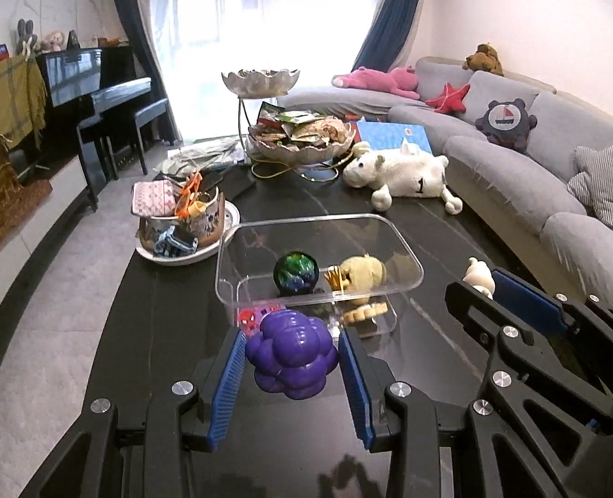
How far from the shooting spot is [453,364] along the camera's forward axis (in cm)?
31.8

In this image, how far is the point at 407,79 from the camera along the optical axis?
2158 mm

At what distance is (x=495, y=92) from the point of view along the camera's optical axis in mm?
1407

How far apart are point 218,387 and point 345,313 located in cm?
28.3

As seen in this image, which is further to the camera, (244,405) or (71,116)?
(71,116)

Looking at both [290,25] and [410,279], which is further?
[290,25]

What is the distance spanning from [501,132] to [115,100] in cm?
239.4

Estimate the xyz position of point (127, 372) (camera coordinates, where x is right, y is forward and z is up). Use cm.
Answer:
(-23.2, 29.1, -16.0)

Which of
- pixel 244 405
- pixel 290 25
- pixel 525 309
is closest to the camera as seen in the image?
pixel 525 309

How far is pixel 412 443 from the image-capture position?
0.054 metres

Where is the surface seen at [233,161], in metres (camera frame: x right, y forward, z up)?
(-0.200, 0.748, 0.246)

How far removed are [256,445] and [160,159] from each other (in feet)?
7.754

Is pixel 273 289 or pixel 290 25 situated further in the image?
pixel 290 25

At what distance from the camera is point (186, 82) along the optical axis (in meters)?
2.257

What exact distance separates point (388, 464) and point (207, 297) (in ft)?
1.099

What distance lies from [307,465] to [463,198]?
1378 mm

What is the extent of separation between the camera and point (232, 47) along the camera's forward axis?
2.182m

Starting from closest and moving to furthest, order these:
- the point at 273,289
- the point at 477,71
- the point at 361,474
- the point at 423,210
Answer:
the point at 361,474 → the point at 273,289 → the point at 423,210 → the point at 477,71

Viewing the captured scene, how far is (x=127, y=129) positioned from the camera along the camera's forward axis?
166.2 cm

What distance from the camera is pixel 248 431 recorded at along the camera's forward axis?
253 millimetres

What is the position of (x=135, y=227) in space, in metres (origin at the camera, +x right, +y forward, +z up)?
(-0.894, 1.294, 0.123)

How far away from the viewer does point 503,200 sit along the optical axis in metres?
0.919

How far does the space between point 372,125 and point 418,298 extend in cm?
56.9
